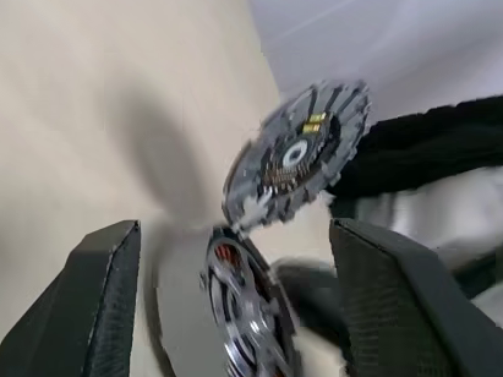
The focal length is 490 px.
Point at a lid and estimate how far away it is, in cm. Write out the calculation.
Location: (306, 141)
Edges: (224, 213), (366, 95)
Apparent size = sqrt((366 - 224)^2 + (213 - 95)^2) = 185 px
Physical size ≈ 8.8 cm
Depth = focal length * physical size / apparent size = 490 * 8.8 / 185 = 23.3 cm
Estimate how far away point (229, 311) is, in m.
0.196
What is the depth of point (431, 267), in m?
0.074
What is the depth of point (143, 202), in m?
0.231
